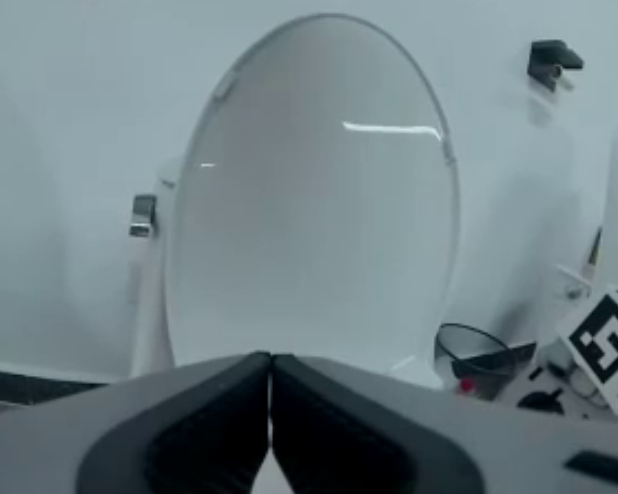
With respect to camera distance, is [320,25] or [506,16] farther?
[506,16]

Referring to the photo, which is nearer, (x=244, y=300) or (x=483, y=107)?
(x=244, y=300)

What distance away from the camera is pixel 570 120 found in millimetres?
967

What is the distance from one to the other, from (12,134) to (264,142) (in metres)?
0.46

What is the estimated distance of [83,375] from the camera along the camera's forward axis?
0.61m

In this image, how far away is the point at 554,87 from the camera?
2.832ft

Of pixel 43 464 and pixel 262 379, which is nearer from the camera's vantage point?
pixel 43 464

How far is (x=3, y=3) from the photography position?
315mm

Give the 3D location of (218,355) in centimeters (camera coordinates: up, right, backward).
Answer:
(-11.4, -9.1, -33.4)

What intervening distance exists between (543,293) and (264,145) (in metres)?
1.40

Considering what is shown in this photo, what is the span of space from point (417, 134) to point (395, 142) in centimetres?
3.6

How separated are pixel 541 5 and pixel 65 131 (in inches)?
49.80

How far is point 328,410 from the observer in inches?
3.36

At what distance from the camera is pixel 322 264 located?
0.37 meters

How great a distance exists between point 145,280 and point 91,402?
0.27 meters

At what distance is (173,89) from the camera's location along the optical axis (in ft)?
1.60

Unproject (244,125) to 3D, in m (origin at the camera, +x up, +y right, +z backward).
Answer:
(0.115, -0.060, -0.297)

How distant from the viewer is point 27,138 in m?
0.42

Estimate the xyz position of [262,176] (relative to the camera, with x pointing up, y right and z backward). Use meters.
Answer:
(0.069, -0.045, -0.316)

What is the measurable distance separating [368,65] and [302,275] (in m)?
0.25

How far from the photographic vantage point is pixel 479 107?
77.1 centimetres

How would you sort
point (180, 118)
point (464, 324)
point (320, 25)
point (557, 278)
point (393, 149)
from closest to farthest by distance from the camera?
point (320, 25) → point (393, 149) → point (180, 118) → point (557, 278) → point (464, 324)

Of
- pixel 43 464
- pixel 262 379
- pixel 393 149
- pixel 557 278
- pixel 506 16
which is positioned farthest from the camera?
pixel 557 278
